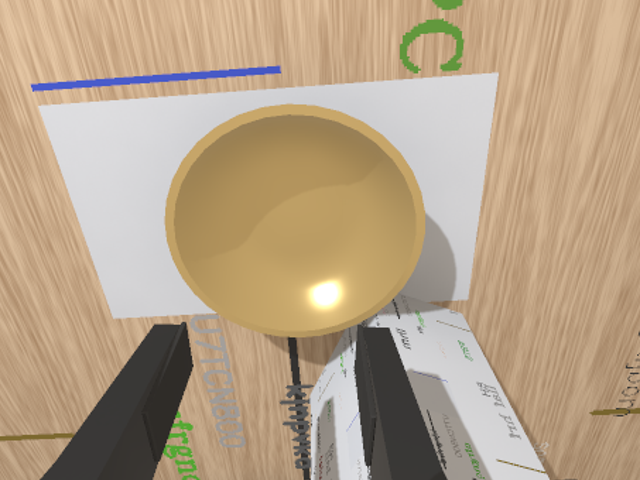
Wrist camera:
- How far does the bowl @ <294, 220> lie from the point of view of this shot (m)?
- 0.157 m
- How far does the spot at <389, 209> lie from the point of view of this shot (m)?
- 0.147 m
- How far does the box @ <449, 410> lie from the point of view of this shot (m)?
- 0.127 m
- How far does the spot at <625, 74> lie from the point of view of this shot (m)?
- 0.140 m
